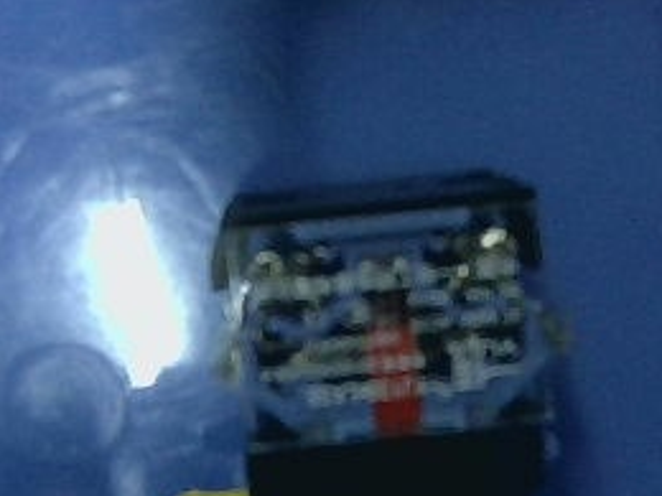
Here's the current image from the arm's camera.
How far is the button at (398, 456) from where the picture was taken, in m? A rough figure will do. The depth is 0.12 meters.
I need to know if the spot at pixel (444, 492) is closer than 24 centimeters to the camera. yes
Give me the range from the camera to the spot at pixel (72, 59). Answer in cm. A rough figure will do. Depth: 14 centimeters.
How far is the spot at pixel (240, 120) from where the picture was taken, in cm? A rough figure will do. Around 14 centimeters.
